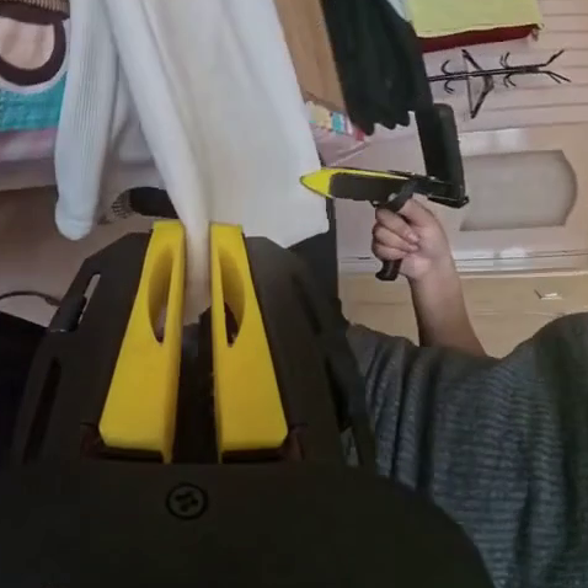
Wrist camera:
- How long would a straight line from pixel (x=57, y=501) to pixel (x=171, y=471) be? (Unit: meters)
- 0.020 metres
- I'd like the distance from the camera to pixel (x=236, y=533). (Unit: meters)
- 0.049 metres
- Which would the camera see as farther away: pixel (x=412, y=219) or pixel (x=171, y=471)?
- pixel (x=412, y=219)
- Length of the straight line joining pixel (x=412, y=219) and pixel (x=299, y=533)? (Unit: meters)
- 0.374 metres
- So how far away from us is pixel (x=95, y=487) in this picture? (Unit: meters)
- 0.047 metres
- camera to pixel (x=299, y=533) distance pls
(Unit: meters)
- 0.051 metres
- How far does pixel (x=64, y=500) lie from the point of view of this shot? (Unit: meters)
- 0.044 metres
